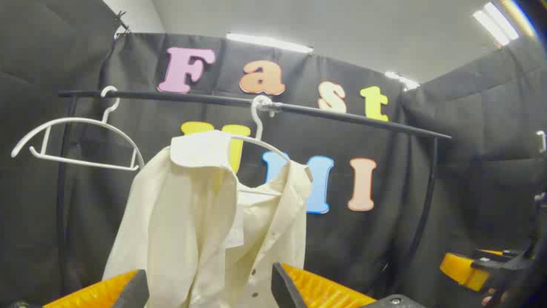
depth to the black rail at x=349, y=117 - 49.6 cm
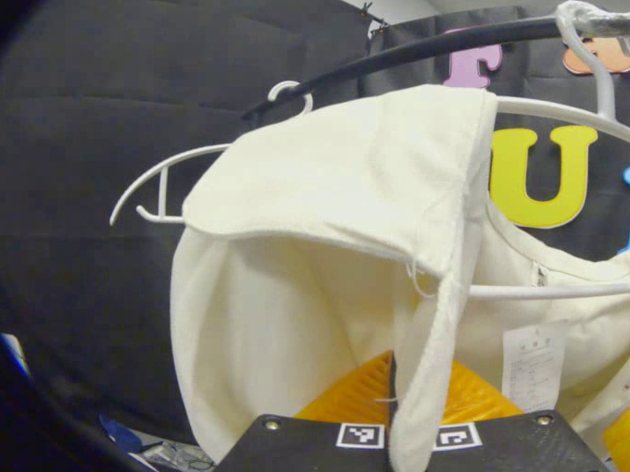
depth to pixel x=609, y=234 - 47.1 cm
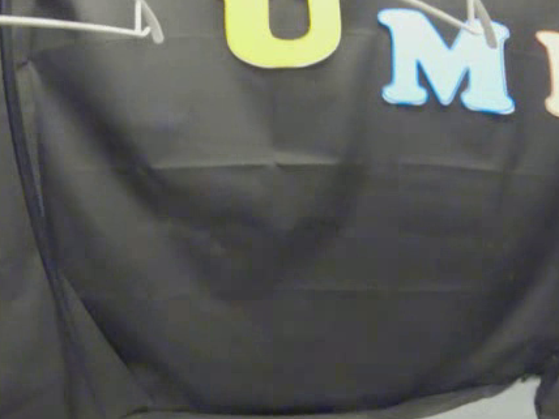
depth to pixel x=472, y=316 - 106.0 cm
